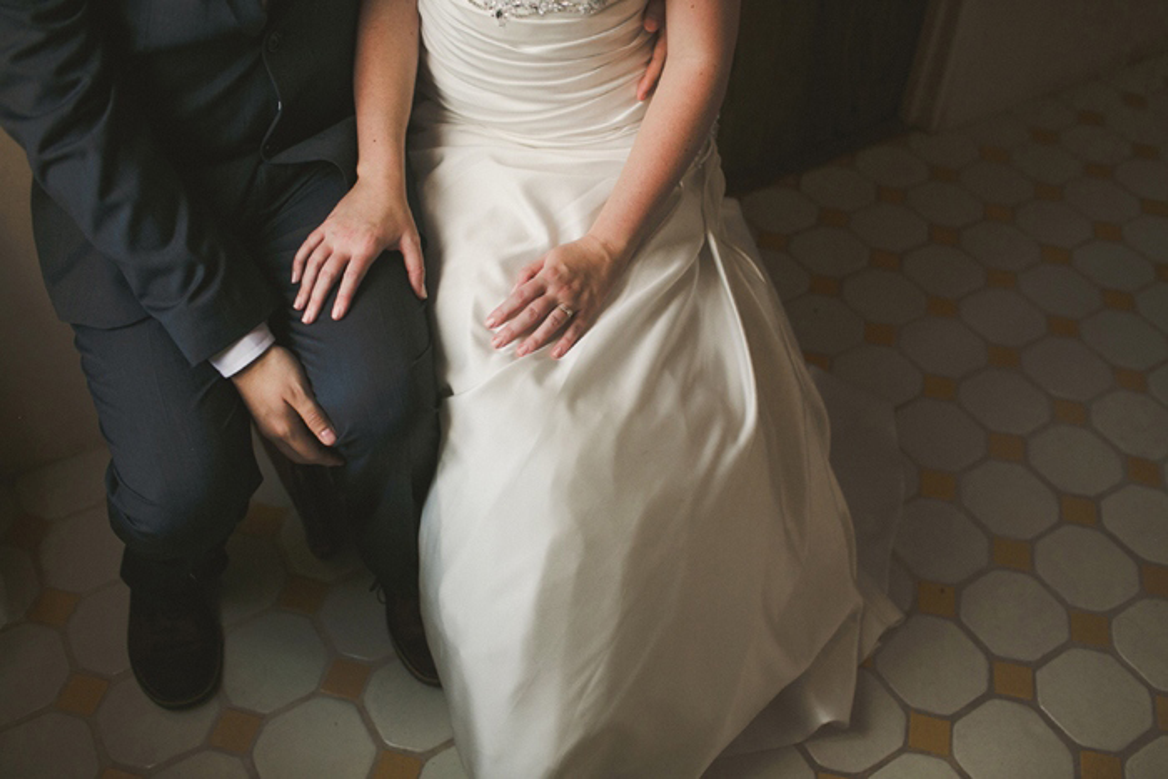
how far away is the groom's black shoe seen at (176, 644) from point (861, 499)
Use m.
1.10
quick q: the groom's black shoe seen at (176, 644) farther from cam than point (404, 306)?
Yes.
What's the range from the camera to point (703, 623)? Use m.
1.91
How far does the white octagonal floor tile seen at (149, 726) lie from the point of view of this shot? Use m.
2.16
Estimate depth: point (861, 499). Use m.
2.41
Could you estimate how far point (946, 649) is from the camera? Use m.
2.25
